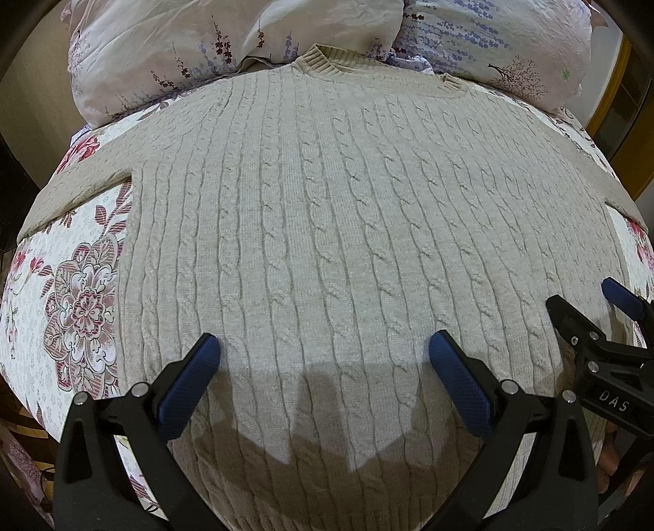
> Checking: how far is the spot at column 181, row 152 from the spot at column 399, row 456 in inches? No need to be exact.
10 inches.
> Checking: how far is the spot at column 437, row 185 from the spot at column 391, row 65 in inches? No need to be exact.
10 inches.
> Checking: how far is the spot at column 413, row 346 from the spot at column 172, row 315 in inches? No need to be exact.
5 inches.
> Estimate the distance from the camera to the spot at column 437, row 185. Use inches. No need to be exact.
6 inches.
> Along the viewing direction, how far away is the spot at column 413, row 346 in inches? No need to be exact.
4 inches.
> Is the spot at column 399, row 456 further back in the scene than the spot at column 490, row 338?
No.
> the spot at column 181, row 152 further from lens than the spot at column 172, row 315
Yes.
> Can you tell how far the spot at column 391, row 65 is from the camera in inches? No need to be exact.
10 inches.
